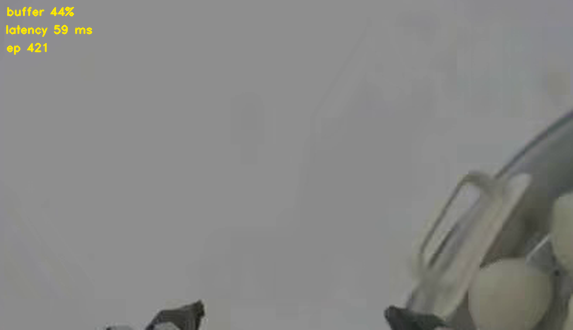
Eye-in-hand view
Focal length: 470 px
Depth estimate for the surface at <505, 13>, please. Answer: 716 millimetres
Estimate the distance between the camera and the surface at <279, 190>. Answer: 675 millimetres
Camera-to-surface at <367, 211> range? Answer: 671 millimetres
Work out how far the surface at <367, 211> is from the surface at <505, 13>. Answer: 364 millimetres
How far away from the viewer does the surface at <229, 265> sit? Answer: 656 millimetres
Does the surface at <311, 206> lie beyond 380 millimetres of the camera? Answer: yes
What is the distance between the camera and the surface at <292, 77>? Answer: 701 millimetres
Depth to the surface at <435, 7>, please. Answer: 717 millimetres
